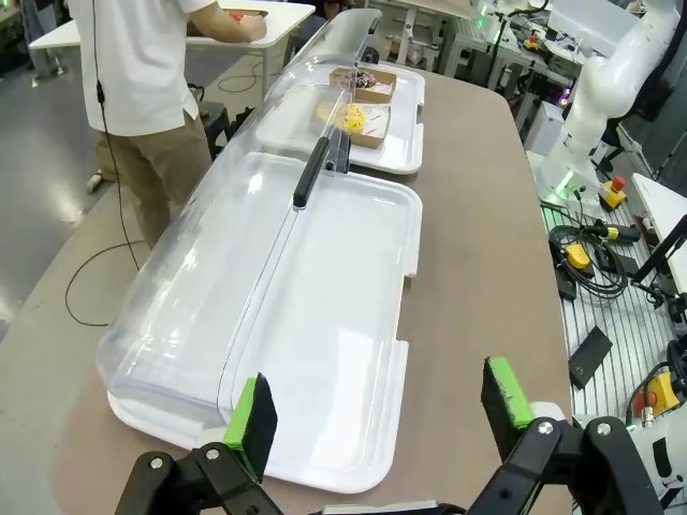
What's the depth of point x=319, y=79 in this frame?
506 millimetres or so.
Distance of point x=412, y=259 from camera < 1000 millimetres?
Yep.
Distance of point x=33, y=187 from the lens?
Close to 1757 millimetres.
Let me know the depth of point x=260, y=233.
It's about 302 millimetres away.
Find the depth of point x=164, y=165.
The depth is 920 millimetres.
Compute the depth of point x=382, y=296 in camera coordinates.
Approximately 497 millimetres.
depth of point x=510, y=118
Depth: 911 millimetres.
